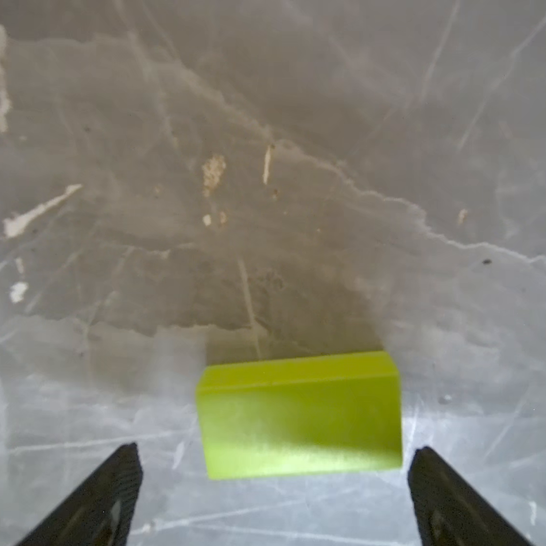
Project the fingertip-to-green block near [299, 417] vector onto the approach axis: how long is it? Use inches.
around 0.3 in
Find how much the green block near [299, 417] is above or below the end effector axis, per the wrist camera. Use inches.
up by 0.4 in
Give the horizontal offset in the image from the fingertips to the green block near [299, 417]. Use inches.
right by 0.4 in
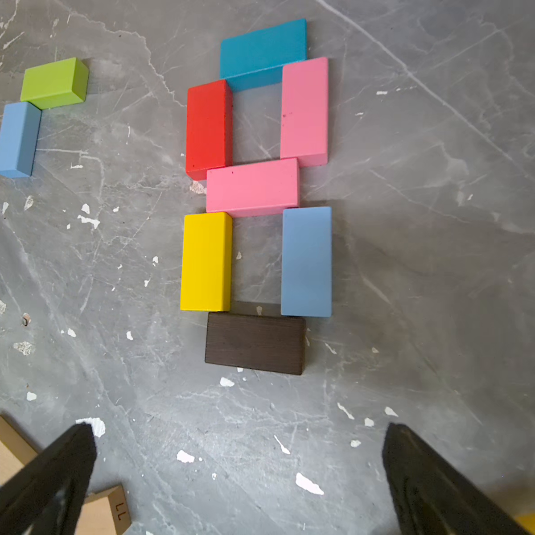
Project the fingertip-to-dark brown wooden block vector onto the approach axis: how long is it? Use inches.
around 3.1 in
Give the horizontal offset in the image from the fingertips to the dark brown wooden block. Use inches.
right by 0.5 in
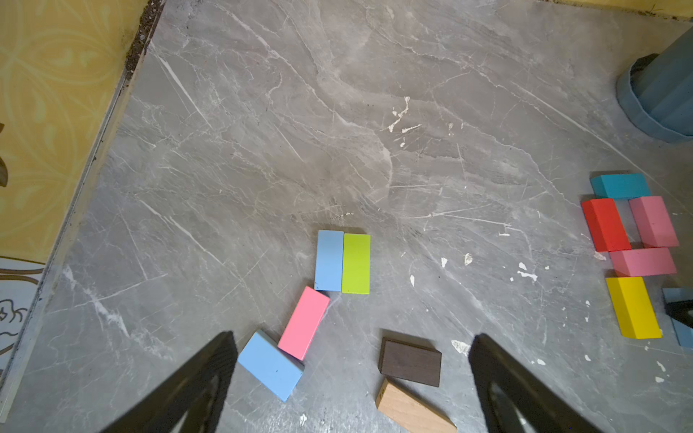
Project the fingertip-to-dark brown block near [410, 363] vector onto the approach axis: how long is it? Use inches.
around 3.5 in
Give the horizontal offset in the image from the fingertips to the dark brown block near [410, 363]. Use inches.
right by 2.4 in
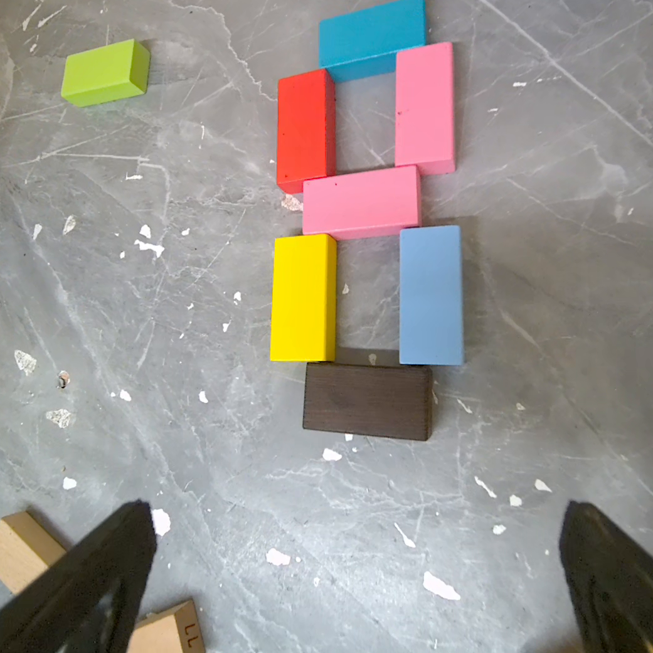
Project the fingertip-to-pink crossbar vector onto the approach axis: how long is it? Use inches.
around 5.7 in
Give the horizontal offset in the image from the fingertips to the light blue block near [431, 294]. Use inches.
right by 1.4 in
